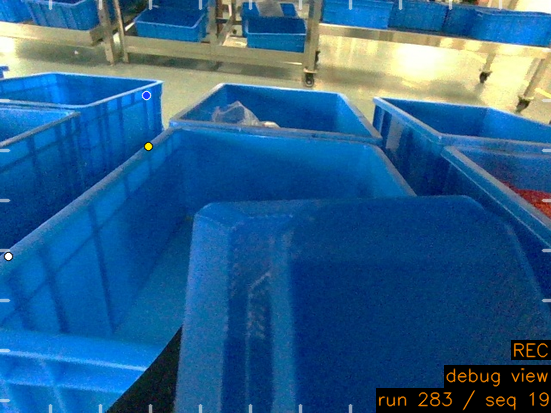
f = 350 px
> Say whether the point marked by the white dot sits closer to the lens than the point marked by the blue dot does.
Yes
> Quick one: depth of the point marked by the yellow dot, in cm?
44.1
